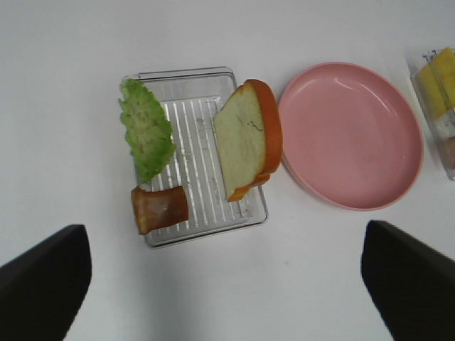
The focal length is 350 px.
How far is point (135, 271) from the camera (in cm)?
38.2
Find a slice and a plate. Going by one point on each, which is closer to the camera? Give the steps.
Slice: pixel (247, 122), depth ~ 35.2 cm
Plate: pixel (352, 147), depth ~ 48.8 cm
Comparison: 35.2 < 48.8
Closer: slice
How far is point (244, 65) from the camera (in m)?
0.497
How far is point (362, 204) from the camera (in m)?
0.450
